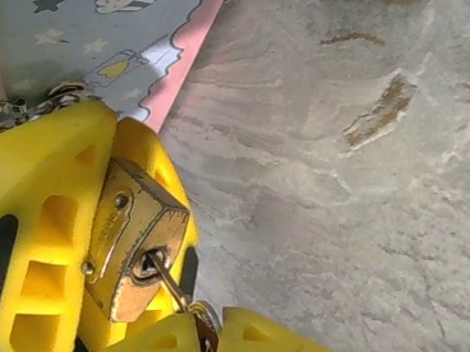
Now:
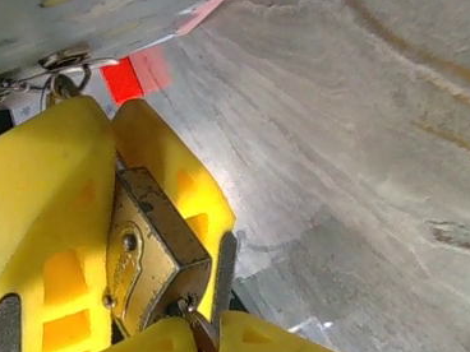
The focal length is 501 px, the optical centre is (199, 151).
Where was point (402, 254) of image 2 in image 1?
[328, 187]
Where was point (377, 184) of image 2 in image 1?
[302, 125]
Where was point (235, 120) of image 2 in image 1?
[182, 154]
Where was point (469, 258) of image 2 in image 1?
[374, 143]
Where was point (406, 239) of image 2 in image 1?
[329, 166]
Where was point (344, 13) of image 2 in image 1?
out of view
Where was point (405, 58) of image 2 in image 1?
out of view
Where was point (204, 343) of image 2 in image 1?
on the gripper
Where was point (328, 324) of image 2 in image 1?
hidden
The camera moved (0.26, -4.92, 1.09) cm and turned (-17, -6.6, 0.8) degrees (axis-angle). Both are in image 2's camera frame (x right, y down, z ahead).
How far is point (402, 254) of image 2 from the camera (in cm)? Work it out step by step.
In image 1: (328, 187)
Lens distortion: small
Corrected for the turn = (328, 187) rotated by (17, 6.6, -0.8) degrees = (396, 32)
Parallax in y = 32 - 254 = -222 px
Pixels from centre = 32 - 151 = -119 px
Depth = (focal length * move down - pixels from centre * move ahead) / parallax = (501 * (-4.92) - (-119) * 1.09) / (-222) = (-2464.92 - (-129.71)) / (-222) = -2335.21 / (-222) = 10.5 cm
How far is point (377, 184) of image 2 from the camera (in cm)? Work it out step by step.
In image 1: (302, 125)
Lens distortion: small
Corrected for the turn = (302, 125) rotated by (17, 6.6, -0.8) degrees = (372, -37)
Parallax in y = -37 - 184 = -221 px
Pixels from centre = -37 - 151 = -188 px
Depth = (focal length * move down - pixels from centre * move ahead) / parallax = (501 * (-4.92) - (-188) * 1.09) / (-221) = (-2464.92 - (-204.92)) / (-221) = -2260 / (-221) = 10.2 cm
